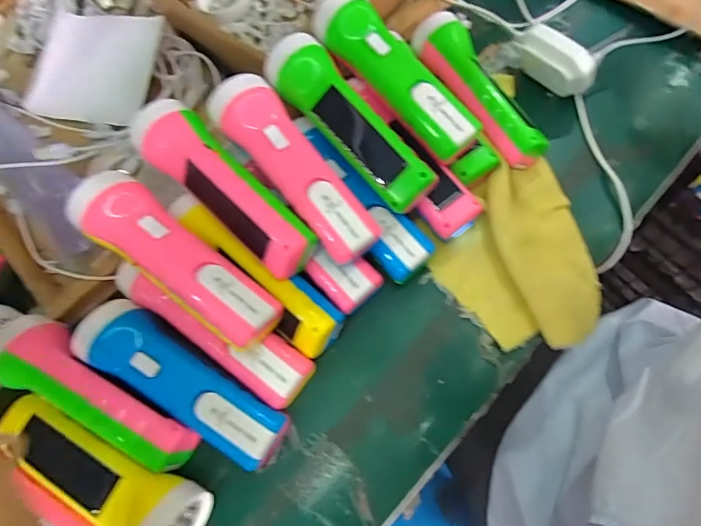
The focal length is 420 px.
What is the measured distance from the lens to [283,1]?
1.549 ft

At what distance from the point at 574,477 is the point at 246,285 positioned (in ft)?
1.036

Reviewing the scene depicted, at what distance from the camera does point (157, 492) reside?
0.935ft

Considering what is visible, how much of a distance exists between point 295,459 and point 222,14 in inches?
17.13

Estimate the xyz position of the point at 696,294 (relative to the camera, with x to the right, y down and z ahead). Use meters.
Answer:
(0.539, 0.050, 0.608)

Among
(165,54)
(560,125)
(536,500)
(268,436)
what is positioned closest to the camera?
(268,436)

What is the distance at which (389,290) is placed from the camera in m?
0.354

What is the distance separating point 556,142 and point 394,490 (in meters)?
0.335

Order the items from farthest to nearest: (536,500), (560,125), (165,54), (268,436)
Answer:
(165,54), (560,125), (536,500), (268,436)

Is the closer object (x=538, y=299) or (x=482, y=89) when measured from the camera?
(x=538, y=299)

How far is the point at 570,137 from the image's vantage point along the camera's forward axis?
0.379m

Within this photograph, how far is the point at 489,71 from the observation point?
41.6 cm

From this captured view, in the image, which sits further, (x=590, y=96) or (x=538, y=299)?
(x=590, y=96)

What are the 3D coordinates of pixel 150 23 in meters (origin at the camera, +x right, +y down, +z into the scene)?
(-0.206, -0.248, 0.453)

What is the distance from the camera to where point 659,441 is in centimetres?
21.5

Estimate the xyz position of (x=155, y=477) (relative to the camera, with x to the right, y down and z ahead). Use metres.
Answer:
(-0.130, 0.144, 0.293)

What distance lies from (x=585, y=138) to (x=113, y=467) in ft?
1.517

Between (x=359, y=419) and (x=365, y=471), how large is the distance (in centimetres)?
3.6

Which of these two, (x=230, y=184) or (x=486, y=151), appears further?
(x=486, y=151)

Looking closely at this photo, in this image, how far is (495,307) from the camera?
0.331 meters

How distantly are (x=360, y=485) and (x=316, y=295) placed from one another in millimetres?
142

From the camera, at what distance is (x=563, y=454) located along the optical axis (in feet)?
1.193

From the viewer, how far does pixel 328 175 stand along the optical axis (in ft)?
1.048
